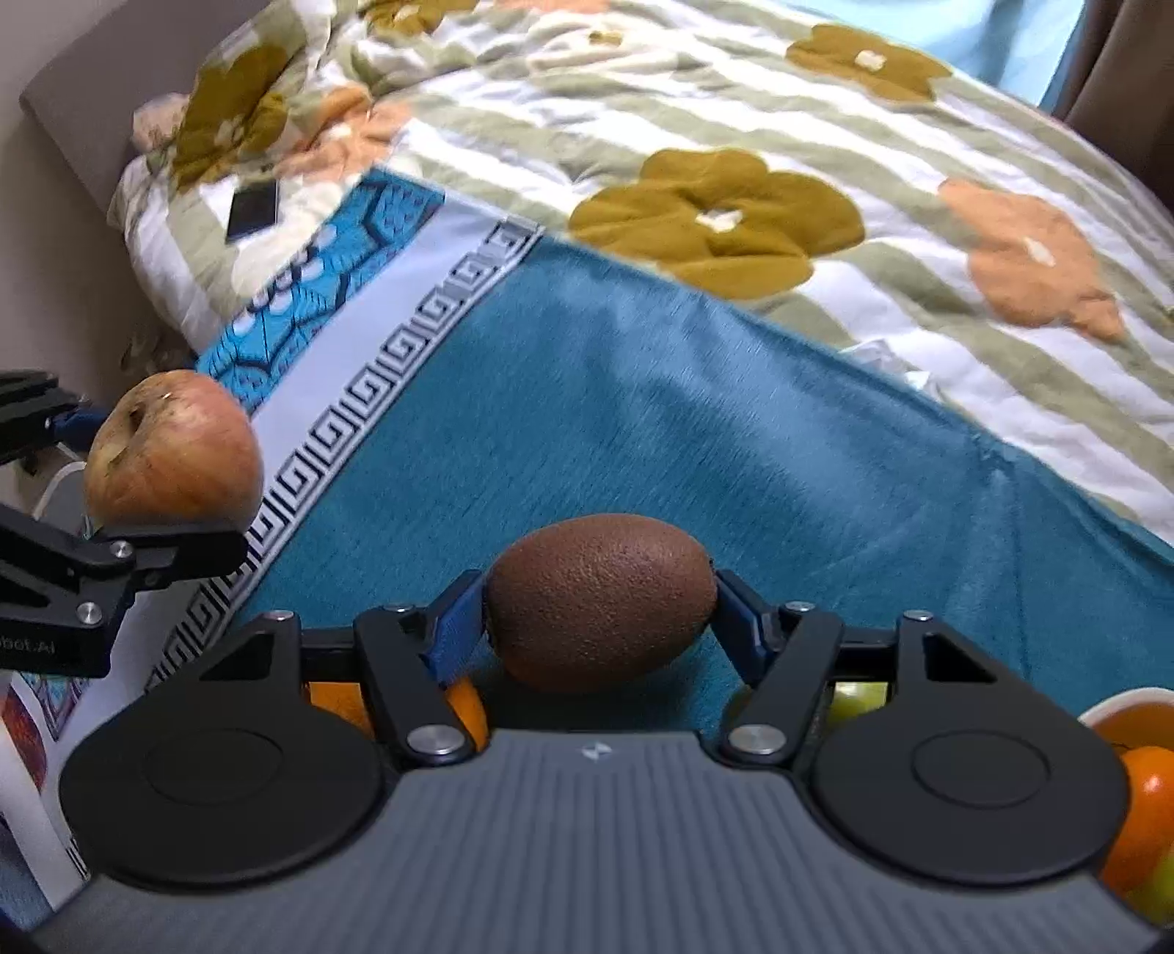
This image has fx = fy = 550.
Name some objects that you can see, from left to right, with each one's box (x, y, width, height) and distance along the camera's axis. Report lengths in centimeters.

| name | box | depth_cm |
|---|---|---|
| floral striped blanket | [112, 0, 1062, 542] | 52.5 |
| black smartphone | [226, 179, 52, 64] | 63.5 |

